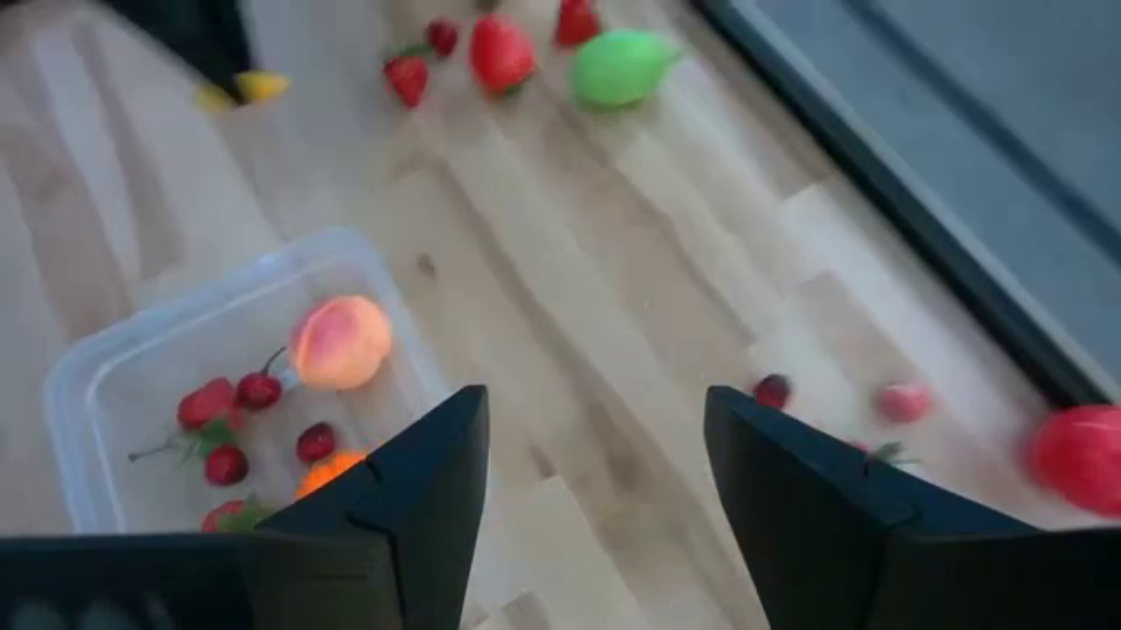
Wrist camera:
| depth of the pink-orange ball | 30.3cm. |
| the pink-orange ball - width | 5.1cm. |
